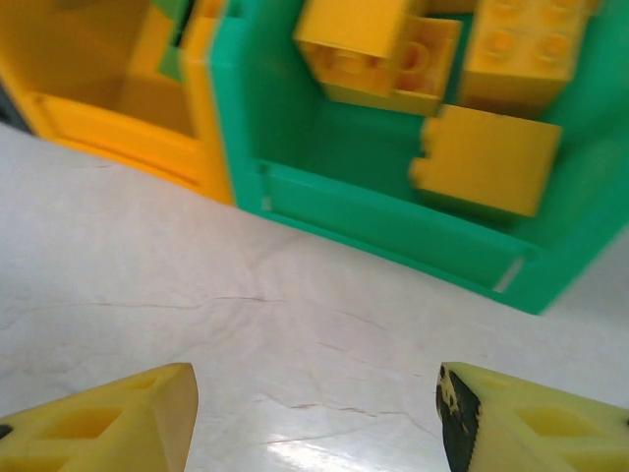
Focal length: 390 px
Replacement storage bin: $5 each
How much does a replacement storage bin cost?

$5 each

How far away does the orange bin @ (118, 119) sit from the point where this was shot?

168 millimetres

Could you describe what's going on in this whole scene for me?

A pale, marble-patterned surface holds an orange bin and a green bin side by side. The green bin contains several yellow toy building bricks, and something green is in the orange one. Two yellow gripper fingers reach in from the bottom corners.

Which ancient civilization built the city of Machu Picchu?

The Inca built Machu Picchu.

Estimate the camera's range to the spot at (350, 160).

178 millimetres

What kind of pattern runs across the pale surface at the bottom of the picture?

Marble-like veins

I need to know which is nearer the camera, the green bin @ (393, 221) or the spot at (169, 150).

the green bin @ (393, 221)

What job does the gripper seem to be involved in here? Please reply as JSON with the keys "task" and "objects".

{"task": "sorting or picking toy bricks in bins", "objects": ["toy bricks", "orange bin", "green bin"]}

